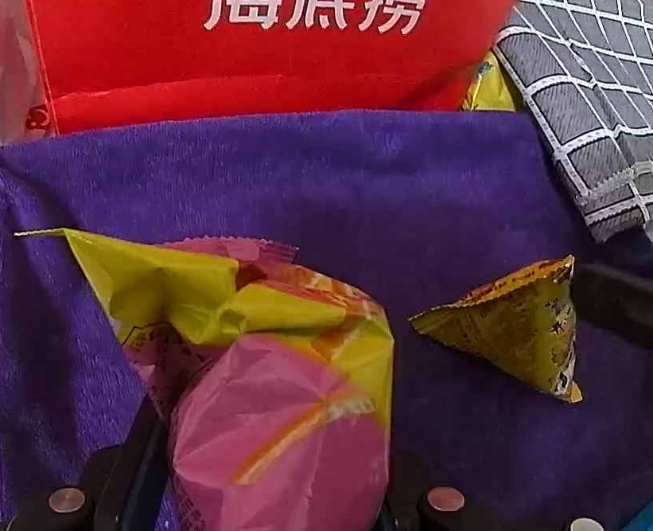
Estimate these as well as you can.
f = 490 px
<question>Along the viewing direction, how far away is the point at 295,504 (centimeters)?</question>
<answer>7.1 cm</answer>
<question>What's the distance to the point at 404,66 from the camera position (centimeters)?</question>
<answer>22.5 cm</answer>
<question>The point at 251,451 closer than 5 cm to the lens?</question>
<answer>Nope</answer>
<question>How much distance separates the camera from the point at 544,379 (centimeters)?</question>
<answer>19.4 cm</answer>
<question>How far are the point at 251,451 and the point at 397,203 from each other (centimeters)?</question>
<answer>18.7 cm</answer>
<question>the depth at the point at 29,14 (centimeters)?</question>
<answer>13.3 cm</answer>
